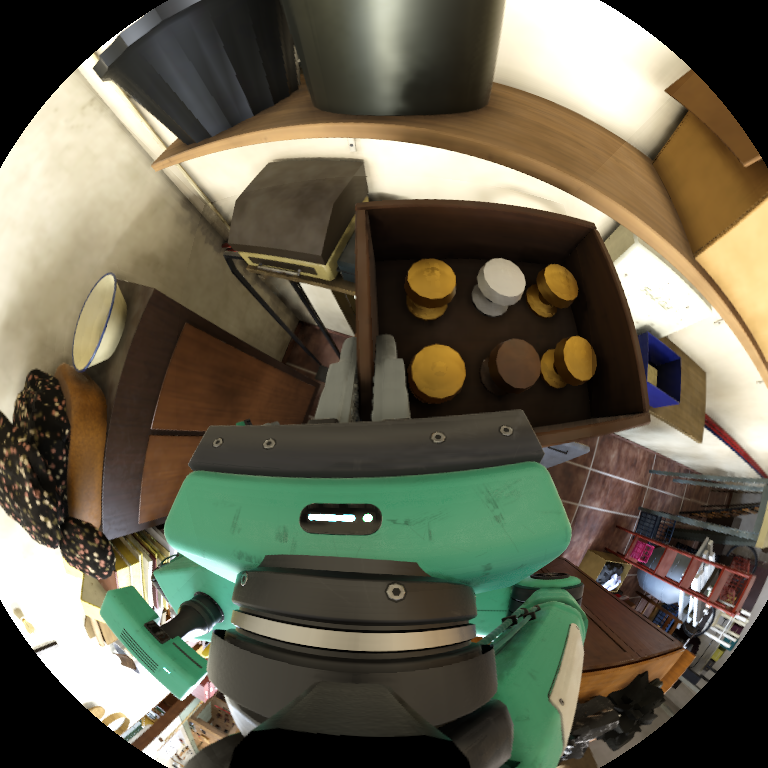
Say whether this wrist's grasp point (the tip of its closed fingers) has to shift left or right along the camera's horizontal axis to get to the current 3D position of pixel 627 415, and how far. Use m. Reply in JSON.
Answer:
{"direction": "right", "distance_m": 0.174}

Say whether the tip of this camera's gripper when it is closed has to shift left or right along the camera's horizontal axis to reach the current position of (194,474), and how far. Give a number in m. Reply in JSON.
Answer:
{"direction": "left", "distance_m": 0.050}

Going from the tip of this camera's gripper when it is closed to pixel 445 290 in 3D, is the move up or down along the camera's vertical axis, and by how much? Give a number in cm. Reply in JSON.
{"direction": "up", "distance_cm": 3.8}

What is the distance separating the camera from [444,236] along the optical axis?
17.4 centimetres

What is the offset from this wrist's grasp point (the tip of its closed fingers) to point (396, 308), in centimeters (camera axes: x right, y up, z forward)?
(1.8, 3.6, 3.3)

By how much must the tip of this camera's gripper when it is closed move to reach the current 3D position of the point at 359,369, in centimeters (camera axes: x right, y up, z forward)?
(-0.3, -1.4, -3.7)

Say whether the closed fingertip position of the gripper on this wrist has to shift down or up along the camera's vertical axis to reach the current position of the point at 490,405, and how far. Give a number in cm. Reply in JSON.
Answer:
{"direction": "down", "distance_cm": 3.7}

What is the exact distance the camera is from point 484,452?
0.066m

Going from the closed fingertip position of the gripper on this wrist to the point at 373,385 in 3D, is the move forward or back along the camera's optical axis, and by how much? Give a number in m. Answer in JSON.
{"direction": "back", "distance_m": 0.038}

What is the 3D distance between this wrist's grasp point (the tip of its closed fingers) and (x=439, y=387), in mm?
49

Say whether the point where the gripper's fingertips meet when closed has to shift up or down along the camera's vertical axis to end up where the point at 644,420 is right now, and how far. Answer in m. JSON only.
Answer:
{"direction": "down", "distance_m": 0.045}

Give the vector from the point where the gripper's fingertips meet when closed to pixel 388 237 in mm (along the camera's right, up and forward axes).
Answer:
(12, 87, 12)

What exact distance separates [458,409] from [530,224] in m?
0.150

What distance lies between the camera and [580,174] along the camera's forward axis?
138 mm

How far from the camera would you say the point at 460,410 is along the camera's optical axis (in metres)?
0.181

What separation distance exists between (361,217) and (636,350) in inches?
7.94

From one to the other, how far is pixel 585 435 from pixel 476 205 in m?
0.157

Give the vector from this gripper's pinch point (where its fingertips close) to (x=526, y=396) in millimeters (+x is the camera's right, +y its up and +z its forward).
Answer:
(116, -31, 17)

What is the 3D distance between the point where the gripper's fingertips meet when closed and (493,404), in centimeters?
9.6

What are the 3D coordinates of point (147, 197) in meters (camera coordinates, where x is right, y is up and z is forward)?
(-0.842, 0.664, 0.500)
